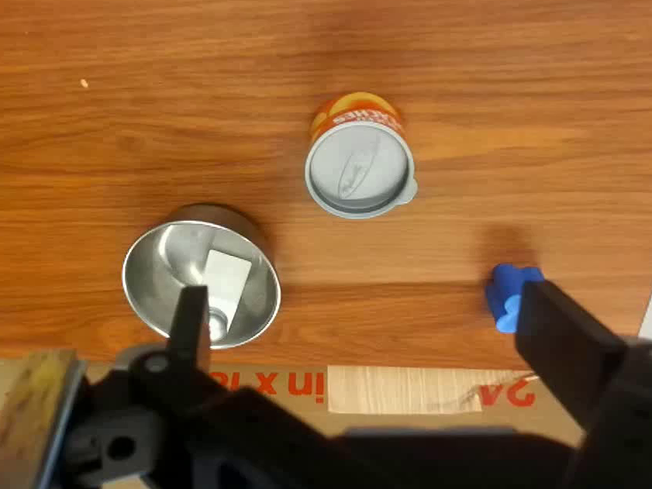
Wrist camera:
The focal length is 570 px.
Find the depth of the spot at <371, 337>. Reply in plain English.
The estimated depth of the spot at <371, 337> from the camera is 49.4 centimeters.
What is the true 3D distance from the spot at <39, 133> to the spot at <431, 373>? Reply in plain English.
The spot at <39, 133> and the spot at <431, 373> sit about 37.8 centimeters from each other.
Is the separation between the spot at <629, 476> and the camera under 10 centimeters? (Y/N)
Y
